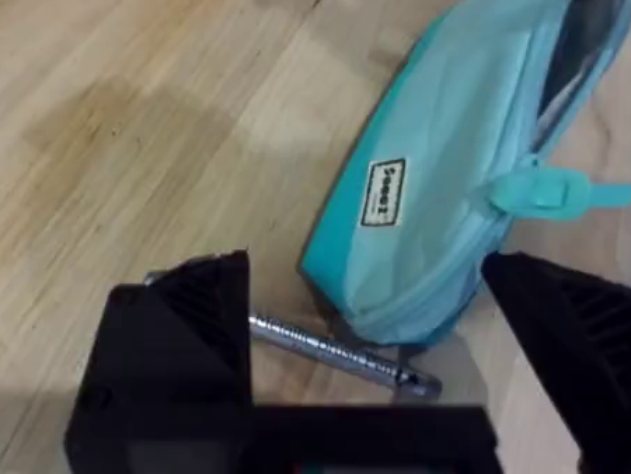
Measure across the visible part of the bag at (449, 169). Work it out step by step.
Real size ~ 15.8 cm
Edges: (304, 272), (617, 51)
Apparent size = sqrt((617 - 304)**2 + (272 - 51)**2) = 383 px
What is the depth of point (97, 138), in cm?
24.8
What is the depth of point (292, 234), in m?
0.25
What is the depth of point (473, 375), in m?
0.25
